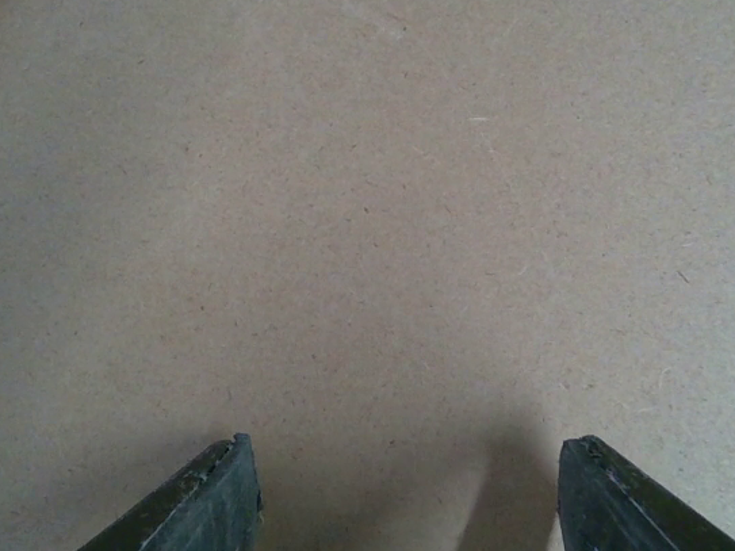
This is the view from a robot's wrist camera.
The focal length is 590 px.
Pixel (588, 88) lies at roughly 119 millimetres from the camera.
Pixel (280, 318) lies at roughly 107 millimetres from the camera.
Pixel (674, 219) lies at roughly 116 millimetres from the camera.
